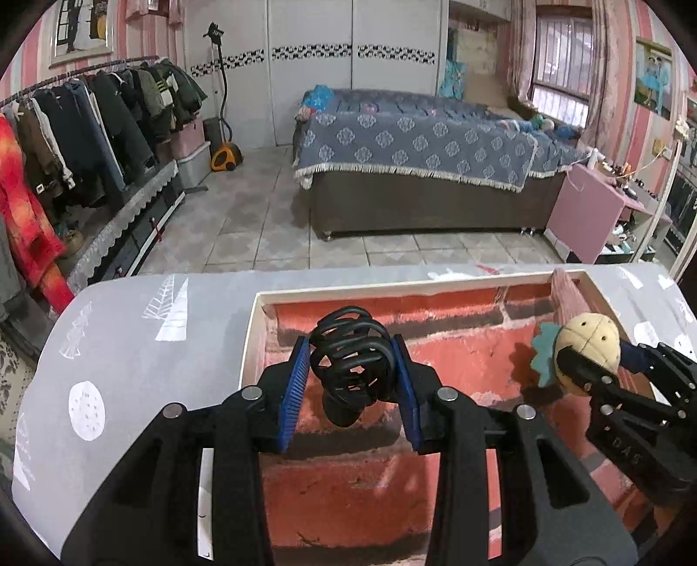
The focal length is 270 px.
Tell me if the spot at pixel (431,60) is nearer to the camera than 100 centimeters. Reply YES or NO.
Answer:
NO.
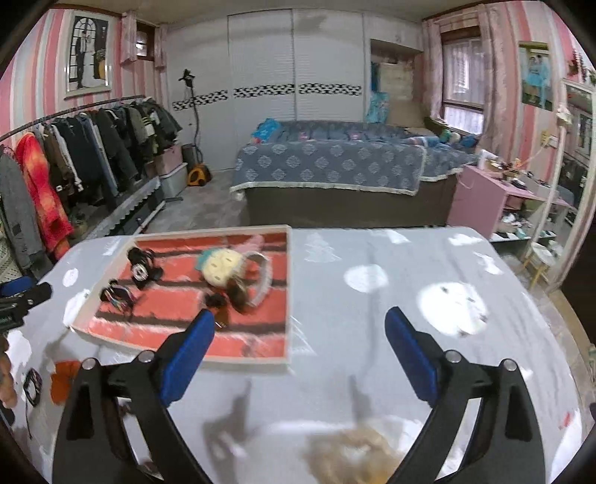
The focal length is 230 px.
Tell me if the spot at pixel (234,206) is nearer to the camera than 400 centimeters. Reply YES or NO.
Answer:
YES.
